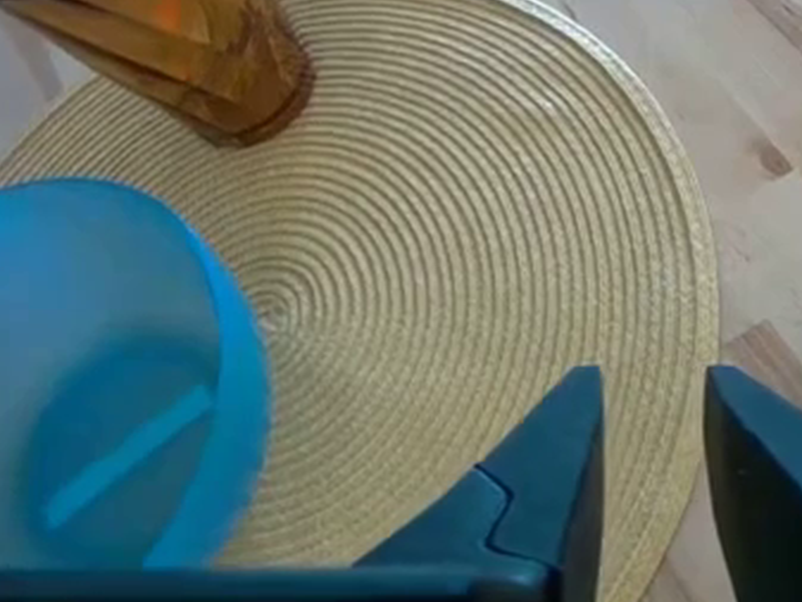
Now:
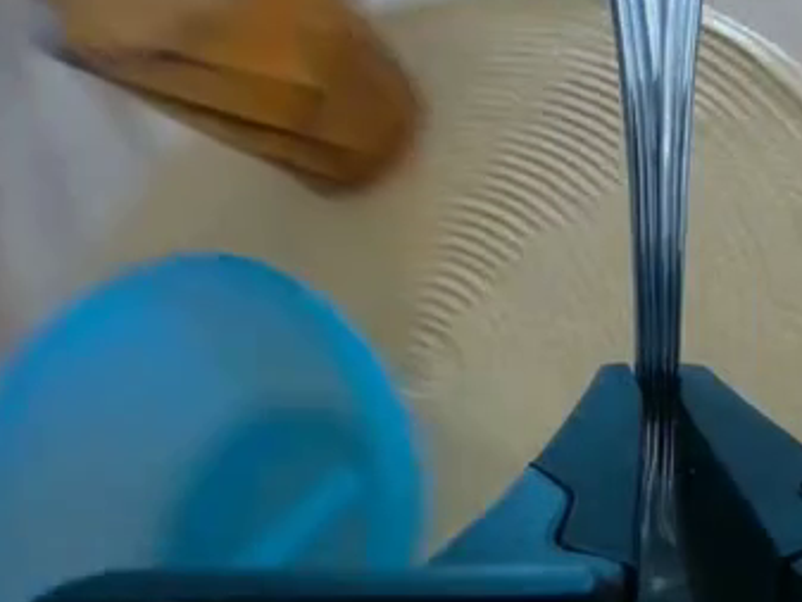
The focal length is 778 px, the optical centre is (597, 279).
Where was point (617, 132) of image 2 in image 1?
[482, 119]
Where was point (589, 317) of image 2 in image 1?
[434, 274]
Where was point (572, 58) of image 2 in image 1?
[453, 50]
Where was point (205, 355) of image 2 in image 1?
[80, 272]
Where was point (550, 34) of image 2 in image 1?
[437, 27]
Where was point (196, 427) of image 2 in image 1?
[64, 338]
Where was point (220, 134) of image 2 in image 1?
[117, 74]
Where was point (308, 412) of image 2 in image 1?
[172, 335]
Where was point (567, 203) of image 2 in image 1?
[430, 175]
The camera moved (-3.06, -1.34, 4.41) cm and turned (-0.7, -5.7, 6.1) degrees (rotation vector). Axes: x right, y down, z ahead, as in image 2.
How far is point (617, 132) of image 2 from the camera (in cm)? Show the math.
Match in image 1: (482, 119)
Lens distortion: small
Without the rotation = (482, 119) rotated by (0.7, 5.7, -6.1) degrees = (543, 120)
Shift in x = 543 − 617 = -74 px
Pixels from centre = 543 − 597 = -54 px
Depth = (focal length × move right − pixels from centre × move ahead) / shift = (778 × (-3.06) − (-54) × 4.41) / (-74) = (-2380.68 − (-238.14)) / (-74) = -2142.54 / (-74) = 29.0 cm
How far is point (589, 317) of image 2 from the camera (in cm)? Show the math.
Match in image 1: (434, 274)
Lens distortion: small
Without the rotation = (434, 274) rotated by (0.7, 5.7, -6.1) degrees = (513, 278)
Shift in x = 513 − 589 = -76 px
Pixels from centre = 513 − 597 = -84 px
Depth = (focal length × move right − pixels from centre × move ahead) / shift = (778 × (-3.06) − (-84) × 4.41) / (-76) = (-2380.68 − (-370.44)) / (-76) = -2010.24 / (-76) = 26.5 cm
